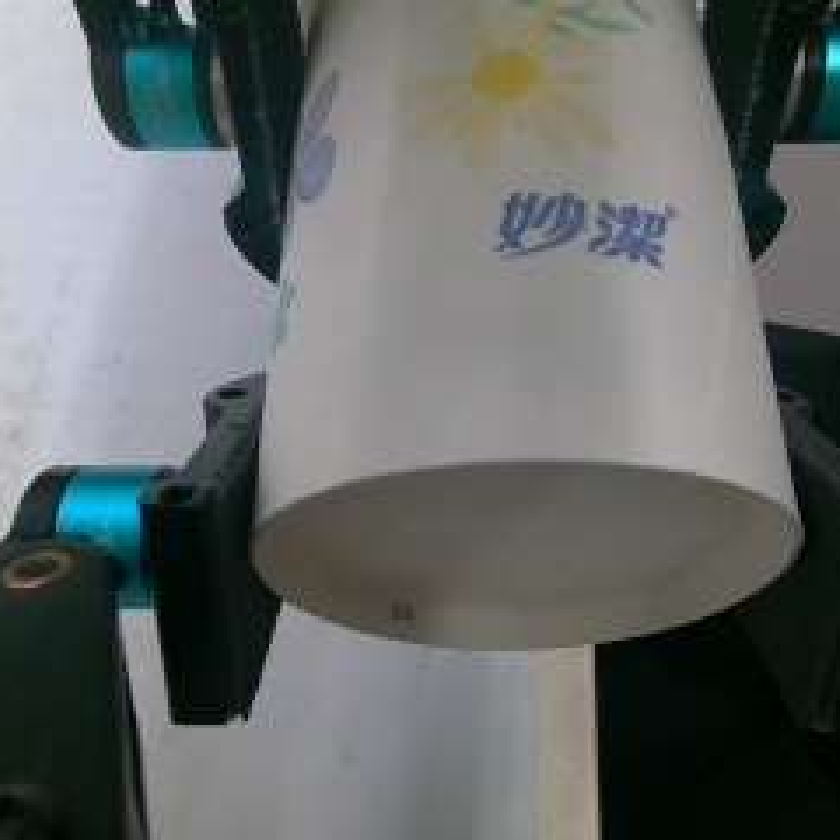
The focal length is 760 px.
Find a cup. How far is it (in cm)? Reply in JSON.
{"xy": [512, 330], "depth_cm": 6.2}
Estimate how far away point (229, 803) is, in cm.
17.4
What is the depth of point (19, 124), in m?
0.253
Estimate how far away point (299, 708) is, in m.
0.183
